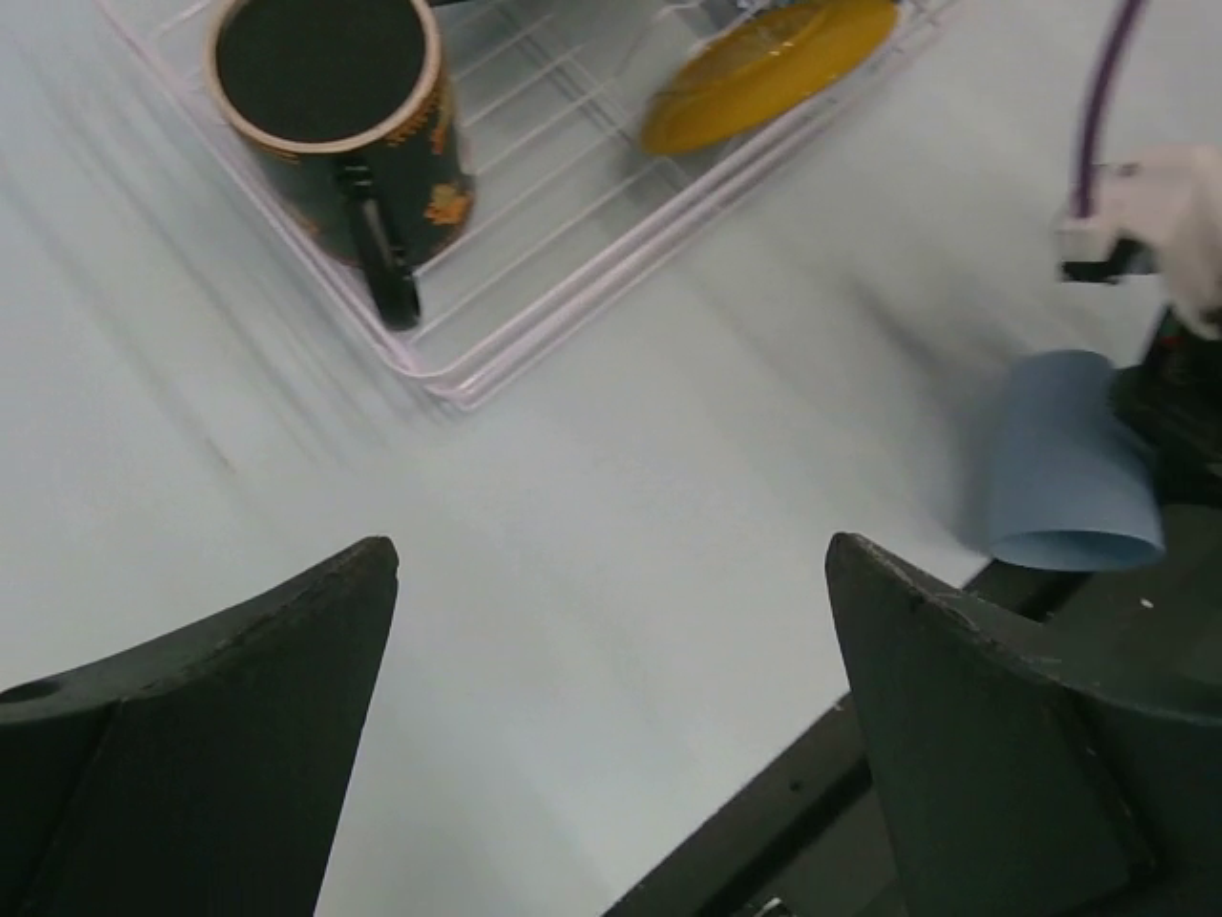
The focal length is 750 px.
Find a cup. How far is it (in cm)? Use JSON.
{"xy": [1072, 488], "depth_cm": 36.6}
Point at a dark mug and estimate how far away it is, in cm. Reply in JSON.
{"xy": [333, 86], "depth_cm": 32.6}
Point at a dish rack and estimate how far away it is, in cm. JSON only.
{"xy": [579, 214], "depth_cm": 45.3}
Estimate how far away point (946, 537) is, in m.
0.42
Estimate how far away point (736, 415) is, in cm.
43.0
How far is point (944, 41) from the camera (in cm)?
50.2
